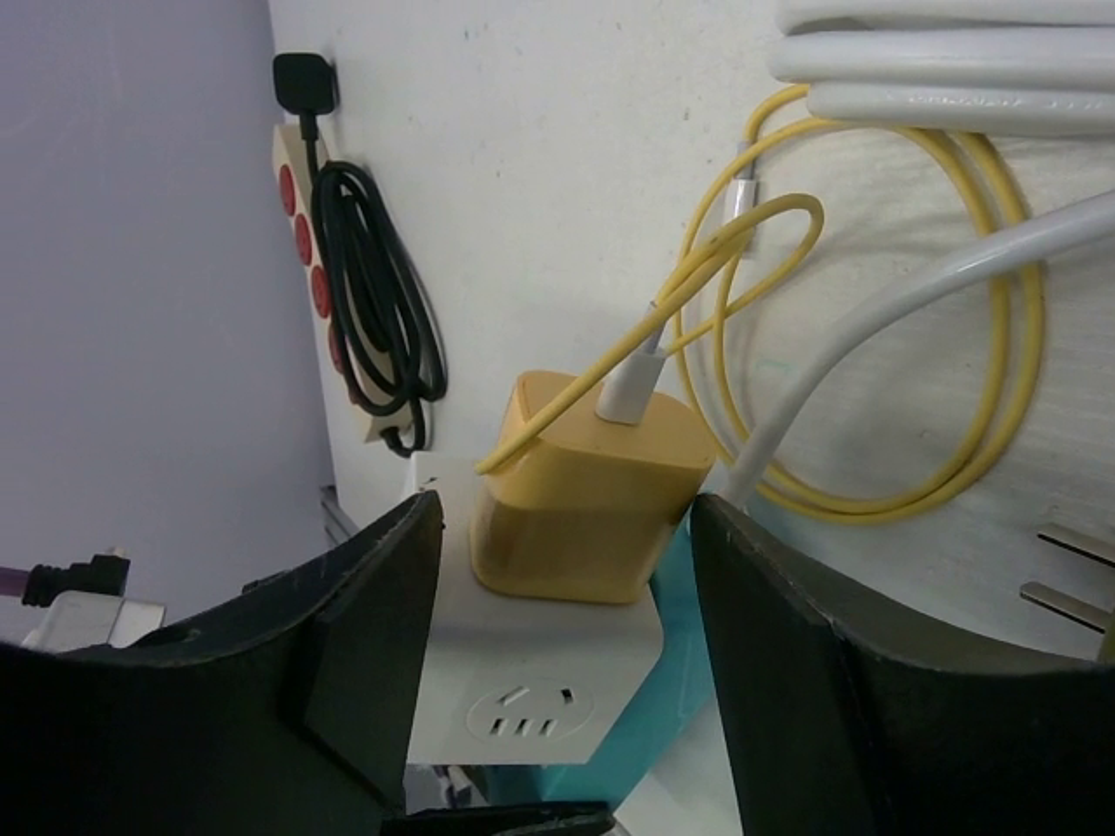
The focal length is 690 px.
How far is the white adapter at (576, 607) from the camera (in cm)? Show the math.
Actual size ≈ 4.9 cm
Endpoints: (434, 609), (653, 606)
Size in pixels = √((653 − 434)² + (609 − 606)²) = 219 px
Distance = focal length × actual size / size in pixels = 690 × 4.9 / 219 = 15.4 cm
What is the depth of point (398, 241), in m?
0.41
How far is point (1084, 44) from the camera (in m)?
0.12
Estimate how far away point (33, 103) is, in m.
0.52
